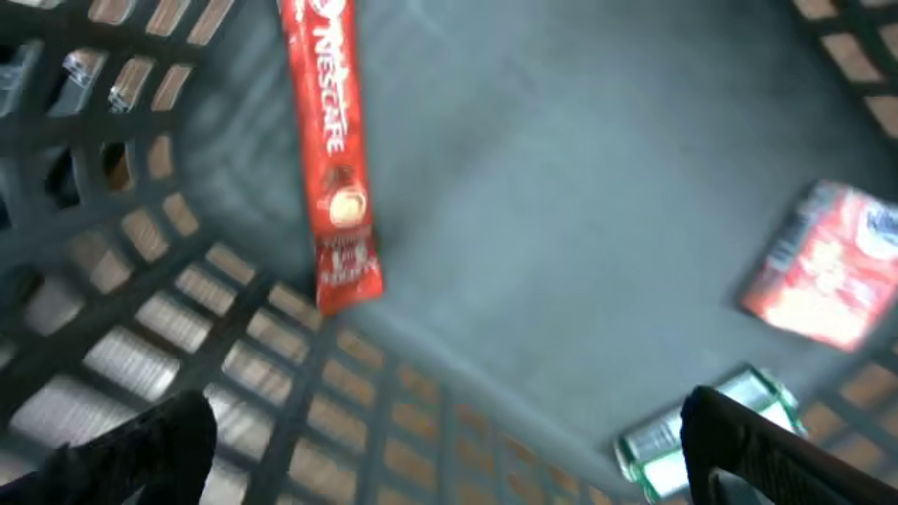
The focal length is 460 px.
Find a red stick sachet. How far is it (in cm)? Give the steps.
Location: (330, 156)
Edge pixels: (301, 158), (364, 150)
Span in pixels = √((364 − 301)² + (158 − 150)²) = 64 px
Real span ≈ 2.6 cm
Depth = focal length × real span / span in pixels = 460 × 2.6 / 64 = 18.7 cm
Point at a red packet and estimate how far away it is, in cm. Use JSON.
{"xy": [827, 267], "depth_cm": 21.7}
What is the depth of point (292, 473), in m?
0.15
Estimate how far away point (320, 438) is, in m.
0.17
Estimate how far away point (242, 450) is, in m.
0.14
